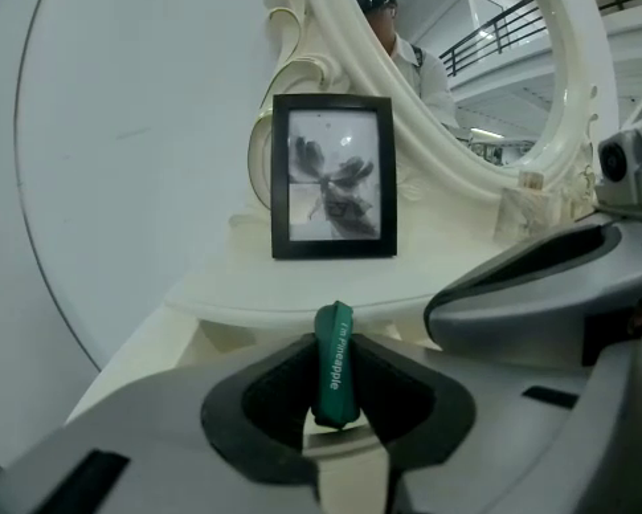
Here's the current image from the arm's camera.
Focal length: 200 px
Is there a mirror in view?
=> Yes, there is.
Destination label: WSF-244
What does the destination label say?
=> WSF-244
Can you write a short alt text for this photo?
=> A robotic gripper holds a green item in front of a cream dressing table with a framed picture and a mirror.
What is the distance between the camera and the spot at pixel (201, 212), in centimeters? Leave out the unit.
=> 24.5
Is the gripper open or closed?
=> The gripper is closed around an item.
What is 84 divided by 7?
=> It's 12.
